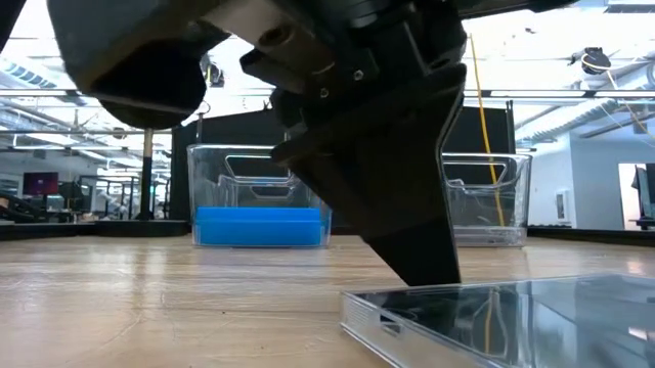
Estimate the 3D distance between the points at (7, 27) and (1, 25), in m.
0.004
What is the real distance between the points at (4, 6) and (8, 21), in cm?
1.5
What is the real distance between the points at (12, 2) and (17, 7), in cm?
0.5
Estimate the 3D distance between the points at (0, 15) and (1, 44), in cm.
3.0
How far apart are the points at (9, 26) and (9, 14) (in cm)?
1.2
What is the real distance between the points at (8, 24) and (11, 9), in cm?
1.5
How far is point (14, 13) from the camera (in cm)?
31.5
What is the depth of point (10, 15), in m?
0.315
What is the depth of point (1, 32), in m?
0.320
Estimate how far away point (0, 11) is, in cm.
30.8
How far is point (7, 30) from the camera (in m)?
0.321
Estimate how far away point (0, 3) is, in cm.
30.4
